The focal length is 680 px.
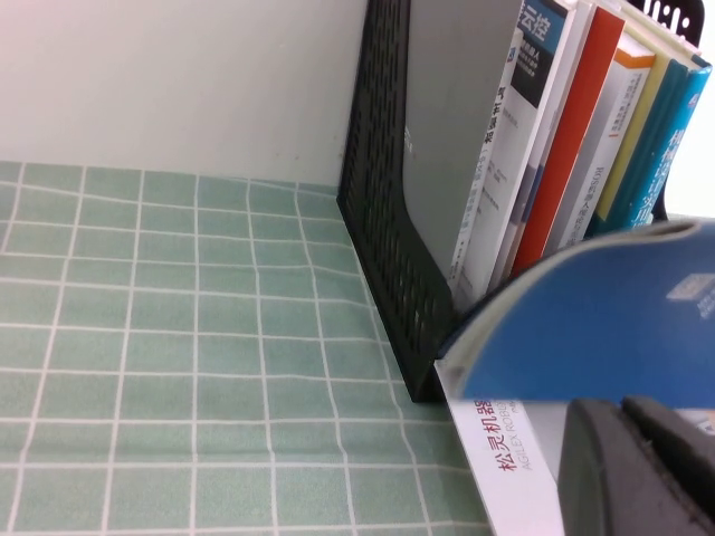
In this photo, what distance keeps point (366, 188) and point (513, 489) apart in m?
0.30

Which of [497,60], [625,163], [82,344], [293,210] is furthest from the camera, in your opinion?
[293,210]

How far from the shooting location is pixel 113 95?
23.07 inches

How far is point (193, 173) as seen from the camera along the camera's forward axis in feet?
2.13

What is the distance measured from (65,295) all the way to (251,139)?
0.739ft

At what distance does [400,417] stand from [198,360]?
0.496 ft

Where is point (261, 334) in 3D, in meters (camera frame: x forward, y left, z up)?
(0.523, 0.075, -0.046)

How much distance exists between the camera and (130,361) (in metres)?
0.48

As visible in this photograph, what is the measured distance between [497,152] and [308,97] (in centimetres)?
27.2

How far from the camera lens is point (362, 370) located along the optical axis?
20.33 inches

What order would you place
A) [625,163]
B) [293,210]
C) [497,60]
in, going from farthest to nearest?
[293,210], [625,163], [497,60]

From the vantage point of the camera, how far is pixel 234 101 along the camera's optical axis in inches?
24.01

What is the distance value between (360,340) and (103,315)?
194 mm

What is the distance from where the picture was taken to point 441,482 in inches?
17.84

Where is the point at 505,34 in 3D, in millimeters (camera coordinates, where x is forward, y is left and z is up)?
(358, -77, 126)

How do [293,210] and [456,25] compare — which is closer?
[456,25]

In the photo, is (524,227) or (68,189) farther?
(68,189)

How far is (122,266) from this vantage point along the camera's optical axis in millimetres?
547

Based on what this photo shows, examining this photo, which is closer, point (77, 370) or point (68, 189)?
point (77, 370)

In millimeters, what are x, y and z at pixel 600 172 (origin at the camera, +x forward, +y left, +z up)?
(433, -153, 65)

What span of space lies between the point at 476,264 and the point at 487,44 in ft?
0.47

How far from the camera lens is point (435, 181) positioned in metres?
0.46

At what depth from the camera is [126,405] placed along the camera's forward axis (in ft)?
1.47
